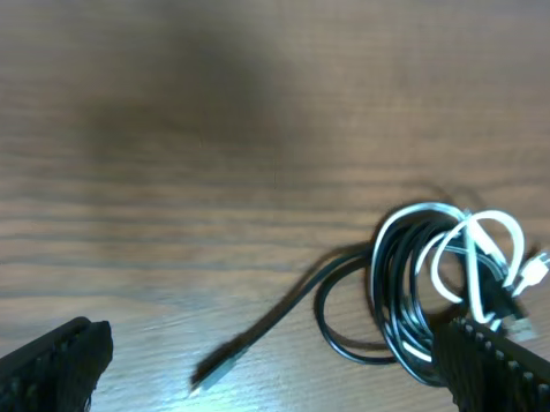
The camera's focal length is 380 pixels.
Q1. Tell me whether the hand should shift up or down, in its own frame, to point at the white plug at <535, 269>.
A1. down

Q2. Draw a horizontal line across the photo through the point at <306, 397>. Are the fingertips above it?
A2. yes

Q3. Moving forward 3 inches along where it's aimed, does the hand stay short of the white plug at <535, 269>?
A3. yes

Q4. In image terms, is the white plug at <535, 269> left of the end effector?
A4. no

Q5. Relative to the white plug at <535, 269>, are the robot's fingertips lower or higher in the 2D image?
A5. lower

